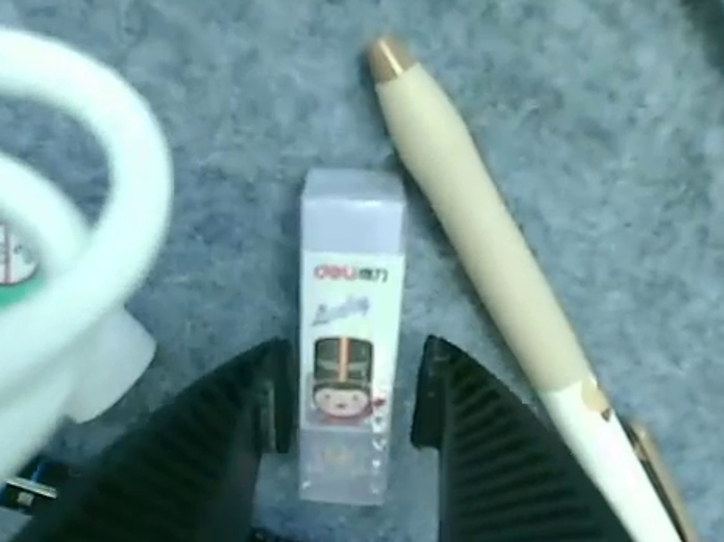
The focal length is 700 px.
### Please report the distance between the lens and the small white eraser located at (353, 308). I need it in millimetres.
109

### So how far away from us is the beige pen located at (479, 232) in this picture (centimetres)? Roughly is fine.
11

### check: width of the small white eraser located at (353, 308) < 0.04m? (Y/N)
Y

